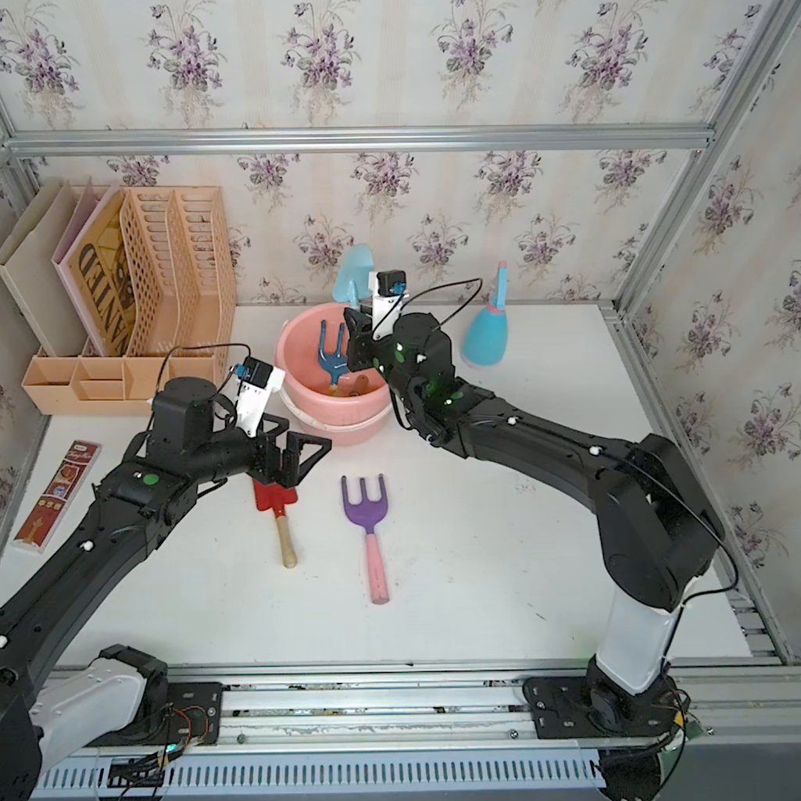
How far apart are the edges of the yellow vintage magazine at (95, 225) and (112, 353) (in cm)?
22.6
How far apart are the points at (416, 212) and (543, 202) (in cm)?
24.3
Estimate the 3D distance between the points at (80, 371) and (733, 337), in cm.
114.6
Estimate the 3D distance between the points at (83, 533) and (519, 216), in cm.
95.5
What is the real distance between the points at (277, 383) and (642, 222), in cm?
86.3
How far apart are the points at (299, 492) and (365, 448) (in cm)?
13.8
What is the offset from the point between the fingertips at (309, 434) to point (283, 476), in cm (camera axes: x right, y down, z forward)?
-2.8, 3.9, -8.6
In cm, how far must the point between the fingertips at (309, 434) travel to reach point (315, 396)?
9.9
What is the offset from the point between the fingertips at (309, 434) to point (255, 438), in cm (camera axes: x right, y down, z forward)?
-6.1, -0.6, -8.4
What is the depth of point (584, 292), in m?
1.266
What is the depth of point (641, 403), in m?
1.072
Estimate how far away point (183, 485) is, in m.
0.591
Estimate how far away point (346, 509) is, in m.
0.923
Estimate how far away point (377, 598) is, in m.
0.826
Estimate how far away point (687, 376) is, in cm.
109.3
